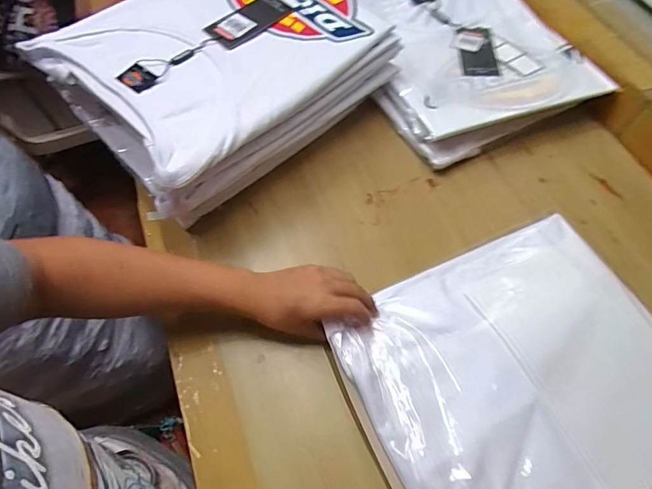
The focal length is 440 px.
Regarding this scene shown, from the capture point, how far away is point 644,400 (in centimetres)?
42.2

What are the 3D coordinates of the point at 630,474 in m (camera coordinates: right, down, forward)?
(0.256, 0.195, 0.399)

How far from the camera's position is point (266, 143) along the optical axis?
470mm

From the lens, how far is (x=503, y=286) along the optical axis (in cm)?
47.2

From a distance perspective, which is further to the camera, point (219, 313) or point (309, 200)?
point (309, 200)

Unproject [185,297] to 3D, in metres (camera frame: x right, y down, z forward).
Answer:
(-0.127, 0.046, 0.387)

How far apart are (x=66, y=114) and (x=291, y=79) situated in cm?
98.0

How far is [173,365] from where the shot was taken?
0.429 m

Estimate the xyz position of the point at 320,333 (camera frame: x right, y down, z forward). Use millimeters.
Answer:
(-7, 85, 425)

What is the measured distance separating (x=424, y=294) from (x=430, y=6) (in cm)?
46.8

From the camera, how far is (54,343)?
27.88 inches

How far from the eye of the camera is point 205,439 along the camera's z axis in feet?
1.316

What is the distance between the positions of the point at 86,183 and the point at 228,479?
1.194 metres

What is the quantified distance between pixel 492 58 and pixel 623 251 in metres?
0.297

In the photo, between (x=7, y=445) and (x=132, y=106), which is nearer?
(x=7, y=445)

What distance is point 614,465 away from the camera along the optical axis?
40.2cm

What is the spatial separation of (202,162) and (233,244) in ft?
0.427

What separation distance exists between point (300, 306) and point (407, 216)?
0.204 m

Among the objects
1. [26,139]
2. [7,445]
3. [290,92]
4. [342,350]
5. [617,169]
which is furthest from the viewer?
[26,139]

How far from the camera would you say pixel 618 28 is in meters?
0.615

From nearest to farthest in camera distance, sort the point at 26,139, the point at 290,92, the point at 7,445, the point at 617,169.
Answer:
the point at 7,445 < the point at 290,92 < the point at 617,169 < the point at 26,139

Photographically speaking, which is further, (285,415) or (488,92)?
(488,92)

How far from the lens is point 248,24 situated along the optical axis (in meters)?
0.511
